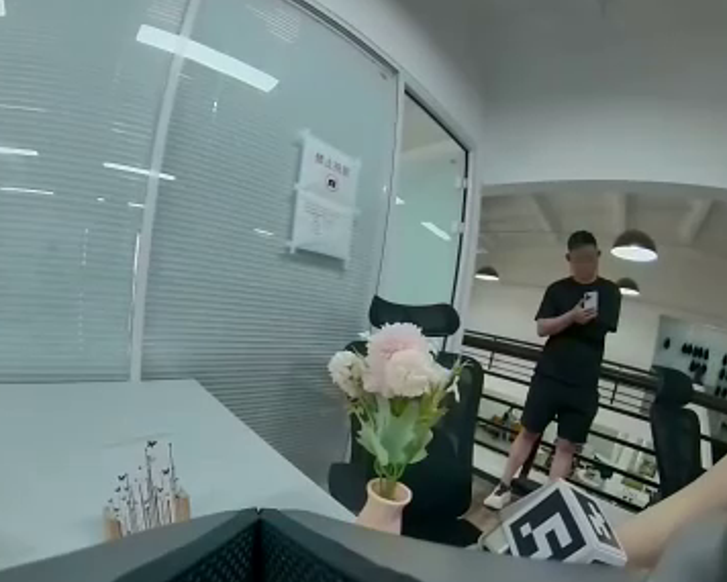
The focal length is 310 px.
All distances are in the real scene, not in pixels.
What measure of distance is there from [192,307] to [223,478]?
2.110 feet

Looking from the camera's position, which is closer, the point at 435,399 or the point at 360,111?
the point at 435,399

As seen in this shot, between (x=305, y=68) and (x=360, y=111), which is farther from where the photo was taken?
(x=360, y=111)

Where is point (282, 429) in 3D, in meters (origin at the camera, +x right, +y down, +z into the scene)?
(-0.327, 0.597, 1.205)

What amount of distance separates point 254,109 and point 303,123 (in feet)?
0.731

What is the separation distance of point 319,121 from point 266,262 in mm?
655

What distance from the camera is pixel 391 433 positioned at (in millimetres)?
313

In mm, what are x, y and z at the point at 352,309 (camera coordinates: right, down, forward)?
(-50, 85, 1468)

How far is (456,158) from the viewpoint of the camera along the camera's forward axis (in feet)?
7.375

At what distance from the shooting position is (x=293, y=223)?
118.1 centimetres

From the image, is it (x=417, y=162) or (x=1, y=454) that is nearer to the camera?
(x=1, y=454)

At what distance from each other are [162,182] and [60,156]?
31.3 centimetres

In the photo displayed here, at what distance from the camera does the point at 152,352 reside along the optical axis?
2.589ft

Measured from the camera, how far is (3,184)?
45.5cm

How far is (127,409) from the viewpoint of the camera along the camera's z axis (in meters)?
0.543

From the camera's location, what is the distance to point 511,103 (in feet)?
7.857

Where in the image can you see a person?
[568,364]

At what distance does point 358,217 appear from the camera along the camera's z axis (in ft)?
4.772
